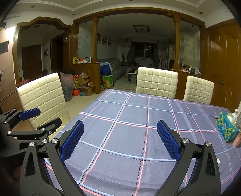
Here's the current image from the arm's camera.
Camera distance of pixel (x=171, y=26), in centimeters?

227.2 cm

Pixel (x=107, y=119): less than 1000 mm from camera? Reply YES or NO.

YES

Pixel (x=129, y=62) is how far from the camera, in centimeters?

533.4 cm

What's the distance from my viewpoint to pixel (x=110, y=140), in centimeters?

32.0 cm

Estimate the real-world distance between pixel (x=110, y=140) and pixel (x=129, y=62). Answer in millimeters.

5508 mm

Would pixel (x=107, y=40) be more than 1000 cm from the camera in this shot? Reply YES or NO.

NO

